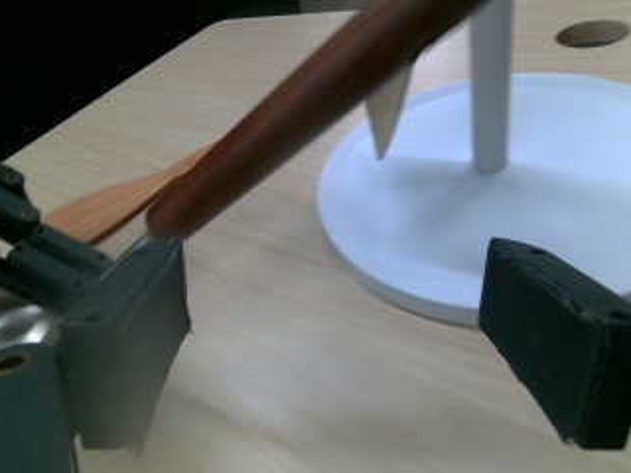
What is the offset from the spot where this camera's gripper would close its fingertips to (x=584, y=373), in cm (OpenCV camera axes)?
(3.9, 1.4, -4.2)

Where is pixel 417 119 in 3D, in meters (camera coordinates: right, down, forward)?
(0.071, -0.082, 0.303)

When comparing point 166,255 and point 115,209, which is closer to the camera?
point 166,255

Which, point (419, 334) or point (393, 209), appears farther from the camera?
point (393, 209)

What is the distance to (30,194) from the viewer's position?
40.8 cm

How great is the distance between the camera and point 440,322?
197 mm

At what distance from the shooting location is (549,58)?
0.333m

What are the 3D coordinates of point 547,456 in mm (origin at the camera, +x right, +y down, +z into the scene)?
(80, 76, 150)

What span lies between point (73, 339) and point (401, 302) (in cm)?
16.5

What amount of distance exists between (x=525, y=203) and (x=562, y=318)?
0.532 ft

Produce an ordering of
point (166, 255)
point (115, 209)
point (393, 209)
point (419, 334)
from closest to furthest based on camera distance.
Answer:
point (166, 255) < point (419, 334) < point (393, 209) < point (115, 209)

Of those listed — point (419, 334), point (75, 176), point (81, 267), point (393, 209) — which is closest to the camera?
point (81, 267)

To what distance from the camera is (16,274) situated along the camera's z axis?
160 millimetres

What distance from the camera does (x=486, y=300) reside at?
3.88 inches

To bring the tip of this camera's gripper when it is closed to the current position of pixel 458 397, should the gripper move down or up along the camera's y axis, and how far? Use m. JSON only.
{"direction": "down", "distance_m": 0.055}

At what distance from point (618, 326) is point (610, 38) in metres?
0.358

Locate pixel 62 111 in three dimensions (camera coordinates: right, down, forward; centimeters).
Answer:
(-77.6, -38.3, 126.8)

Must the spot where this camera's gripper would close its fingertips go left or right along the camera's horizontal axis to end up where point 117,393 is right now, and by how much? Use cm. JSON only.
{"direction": "left", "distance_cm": 3.5}

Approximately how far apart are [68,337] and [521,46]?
396 mm

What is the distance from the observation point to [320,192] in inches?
10.62

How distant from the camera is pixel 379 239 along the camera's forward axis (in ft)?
0.752

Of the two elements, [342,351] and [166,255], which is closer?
[166,255]

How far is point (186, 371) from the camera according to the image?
21.3 cm

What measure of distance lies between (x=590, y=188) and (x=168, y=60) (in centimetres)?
56.9

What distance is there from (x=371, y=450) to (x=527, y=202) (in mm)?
143

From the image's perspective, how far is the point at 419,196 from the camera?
0.806ft

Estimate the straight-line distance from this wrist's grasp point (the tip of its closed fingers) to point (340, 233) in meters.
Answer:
0.128
